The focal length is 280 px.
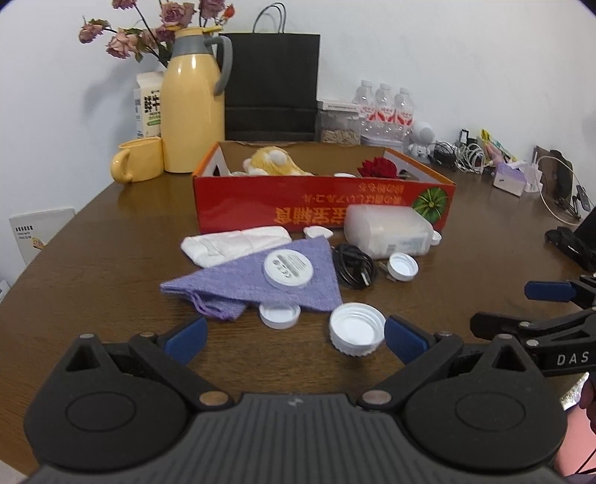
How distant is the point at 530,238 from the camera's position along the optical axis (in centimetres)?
36.6

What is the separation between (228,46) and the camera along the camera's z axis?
40.8 centimetres

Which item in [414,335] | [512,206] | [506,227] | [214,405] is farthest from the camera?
[512,206]

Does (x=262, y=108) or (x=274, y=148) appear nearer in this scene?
(x=274, y=148)

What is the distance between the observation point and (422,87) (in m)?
0.71

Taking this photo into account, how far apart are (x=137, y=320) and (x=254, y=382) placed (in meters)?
0.11

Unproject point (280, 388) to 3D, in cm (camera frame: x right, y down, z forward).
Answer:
(-1.0, 8.6, 15.6)

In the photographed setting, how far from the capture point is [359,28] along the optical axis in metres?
0.60

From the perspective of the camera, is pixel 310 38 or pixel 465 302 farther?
pixel 310 38

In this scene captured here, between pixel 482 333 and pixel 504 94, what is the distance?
1103mm

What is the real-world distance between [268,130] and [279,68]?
6.32 inches

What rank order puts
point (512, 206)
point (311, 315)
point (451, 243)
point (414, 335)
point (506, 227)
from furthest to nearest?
point (512, 206) > point (506, 227) > point (451, 243) > point (311, 315) > point (414, 335)

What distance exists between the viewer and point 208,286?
0.20 metres

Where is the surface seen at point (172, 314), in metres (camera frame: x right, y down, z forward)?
(-0.099, 0.052, 0.203)

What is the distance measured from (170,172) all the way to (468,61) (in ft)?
3.29

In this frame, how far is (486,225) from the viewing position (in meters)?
0.40

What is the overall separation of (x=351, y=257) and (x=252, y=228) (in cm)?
11.7

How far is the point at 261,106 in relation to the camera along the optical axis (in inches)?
23.95

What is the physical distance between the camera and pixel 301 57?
0.55 metres

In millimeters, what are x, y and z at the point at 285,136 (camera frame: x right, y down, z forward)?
(-26, -279, 650)

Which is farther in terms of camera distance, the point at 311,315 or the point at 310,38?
the point at 310,38

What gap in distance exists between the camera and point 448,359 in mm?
75

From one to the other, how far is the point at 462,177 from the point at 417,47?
1.445 feet
